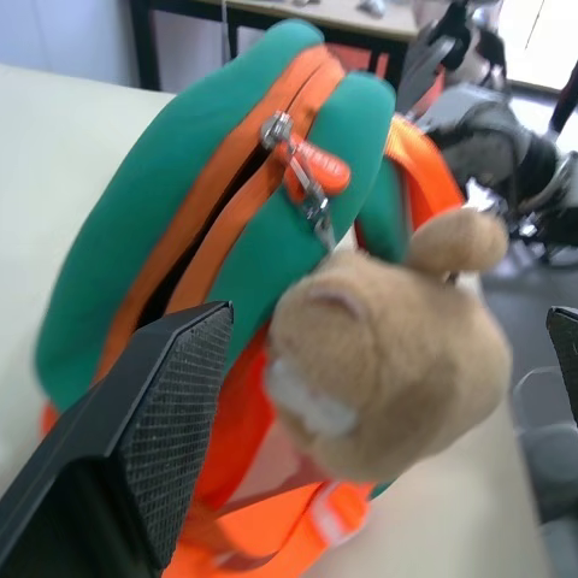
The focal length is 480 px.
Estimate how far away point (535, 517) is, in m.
0.321
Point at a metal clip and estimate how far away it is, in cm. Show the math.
Position in the image: (277, 129)
Endpoints: (271, 119), (330, 251)
Size in pixels = √((330 - 271)² + (251 - 119)²) = 145 px
Physical size ≈ 4.3 cm
Depth = focal length · physical size / size in pixels = 480 · 4.3 / 145 = 14.2 cm
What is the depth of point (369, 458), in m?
0.141
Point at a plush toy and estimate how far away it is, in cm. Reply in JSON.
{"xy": [389, 360], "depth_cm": 13.1}
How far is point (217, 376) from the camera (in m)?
0.095
